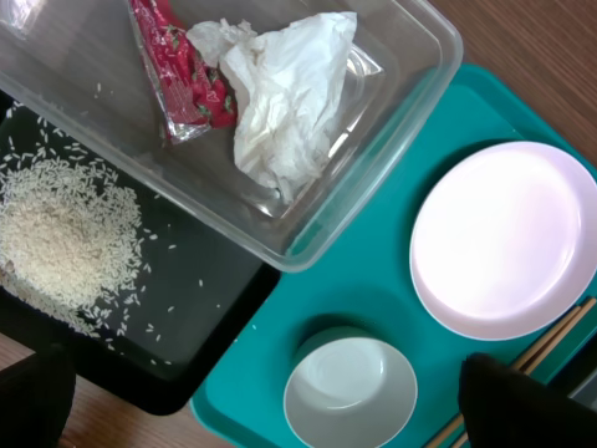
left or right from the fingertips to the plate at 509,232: right
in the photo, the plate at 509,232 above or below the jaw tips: above
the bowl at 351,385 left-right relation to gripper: right
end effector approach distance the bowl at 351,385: 0.224 m
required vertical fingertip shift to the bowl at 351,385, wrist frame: down by 0.252 m
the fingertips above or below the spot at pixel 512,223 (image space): below
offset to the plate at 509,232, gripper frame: right by 0.229 m, down by 0.102 m, forward by 0.271 m
